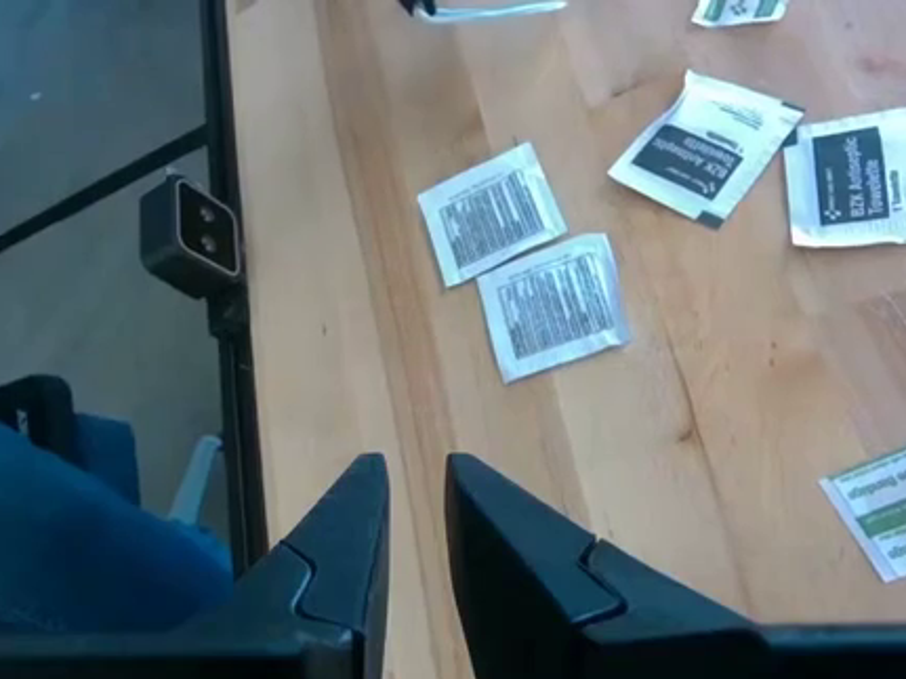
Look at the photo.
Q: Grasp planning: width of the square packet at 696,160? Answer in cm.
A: ~4.5 centimetres
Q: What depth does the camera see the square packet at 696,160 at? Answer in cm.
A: ~26.9 centimetres
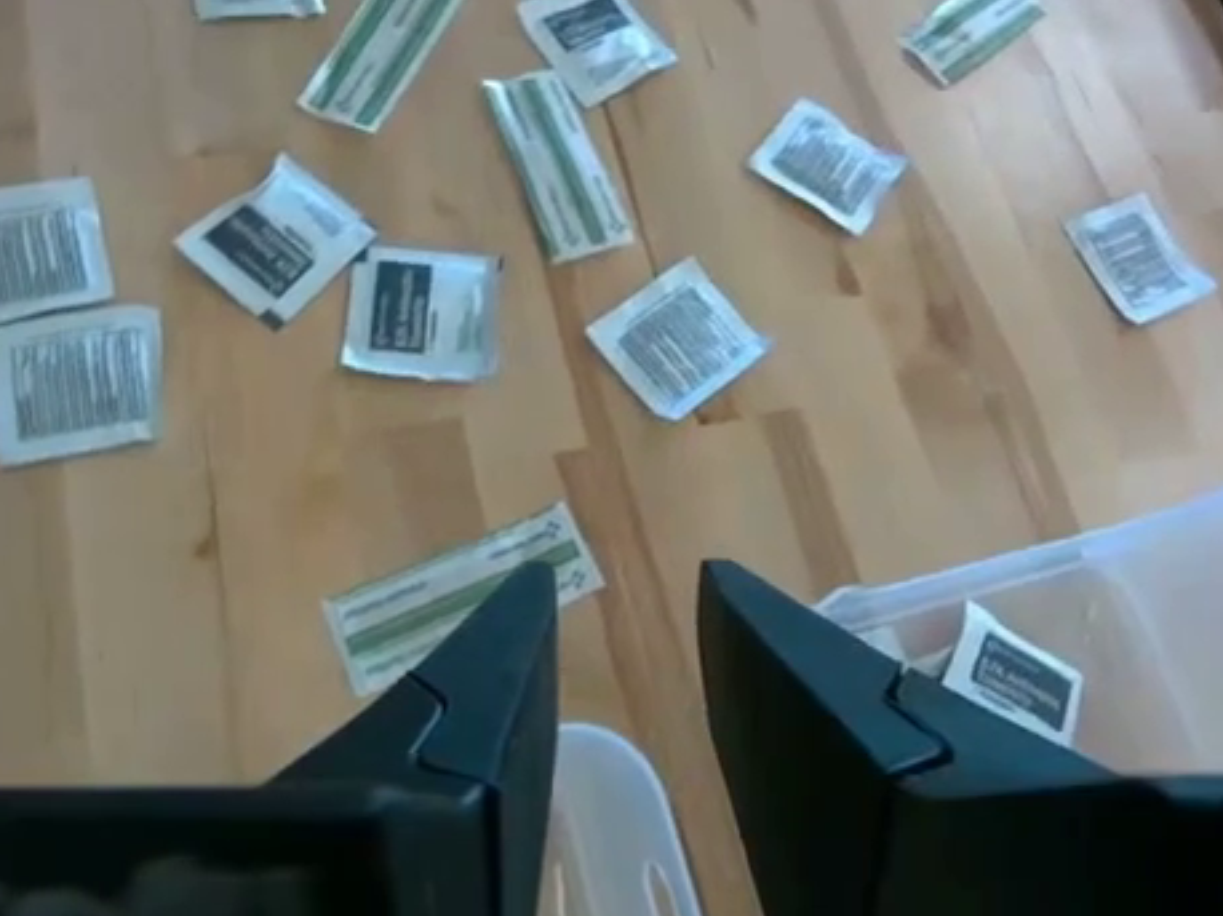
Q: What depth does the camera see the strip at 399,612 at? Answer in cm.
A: ~28.8 centimetres
